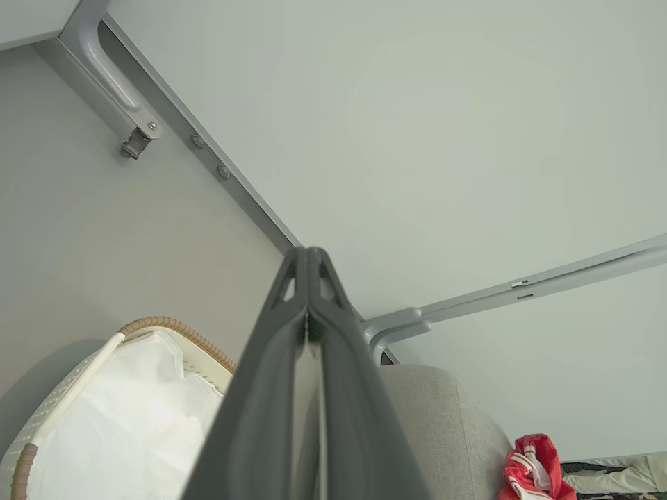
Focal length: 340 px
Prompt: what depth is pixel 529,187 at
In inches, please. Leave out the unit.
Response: 26.4

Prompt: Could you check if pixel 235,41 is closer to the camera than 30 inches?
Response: yes

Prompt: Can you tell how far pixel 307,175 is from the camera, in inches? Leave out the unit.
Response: 27.8

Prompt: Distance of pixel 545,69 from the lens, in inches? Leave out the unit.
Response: 21.1

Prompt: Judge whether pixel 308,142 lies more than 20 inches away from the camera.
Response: yes

